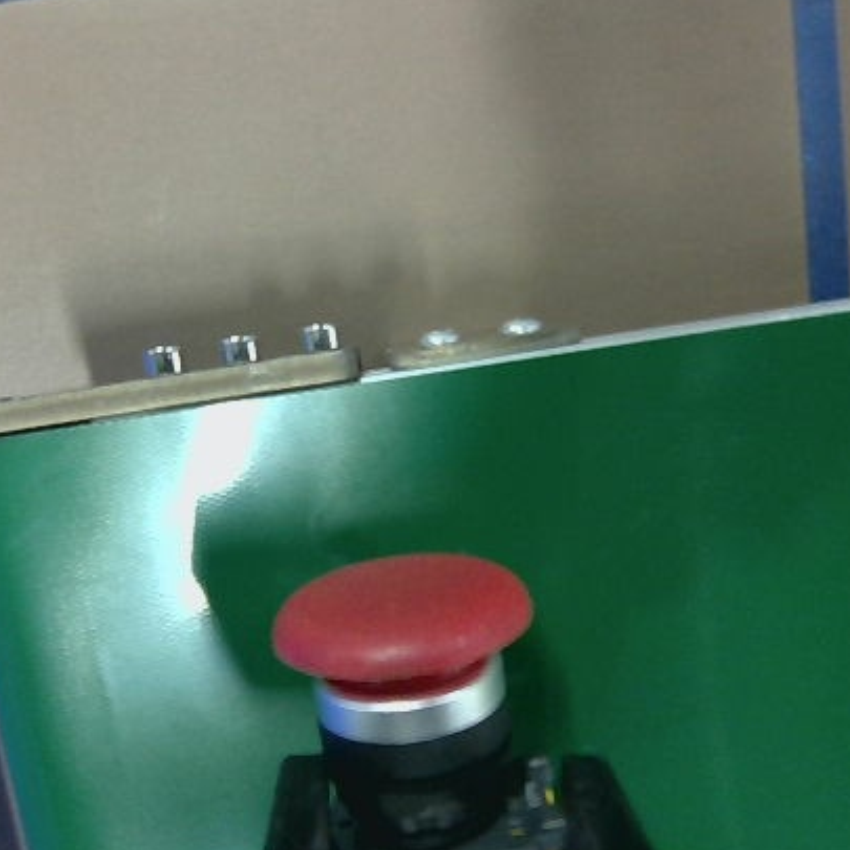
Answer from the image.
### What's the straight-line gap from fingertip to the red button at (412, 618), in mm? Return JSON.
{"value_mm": 38}

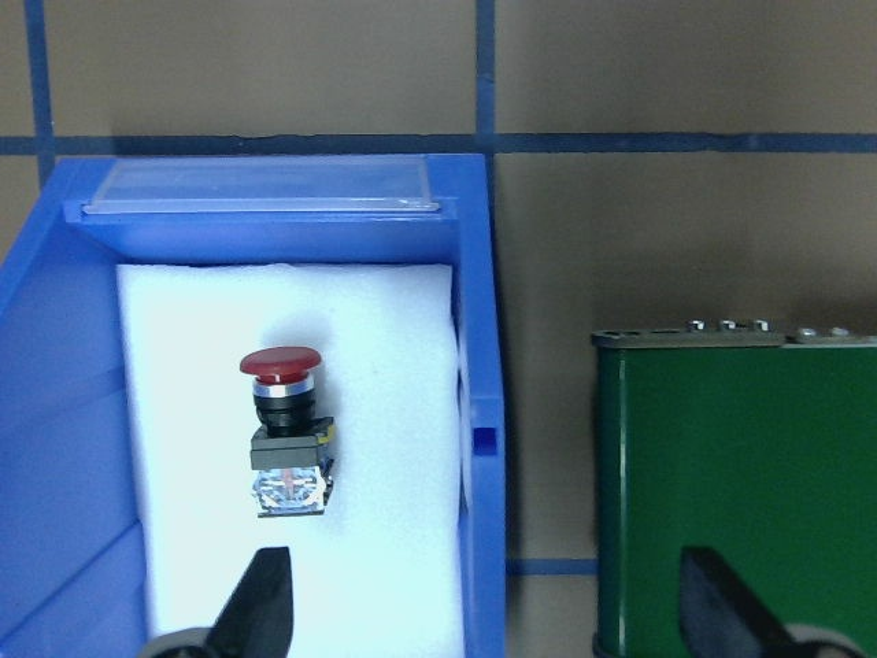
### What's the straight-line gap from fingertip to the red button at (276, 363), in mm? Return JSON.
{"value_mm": 162}

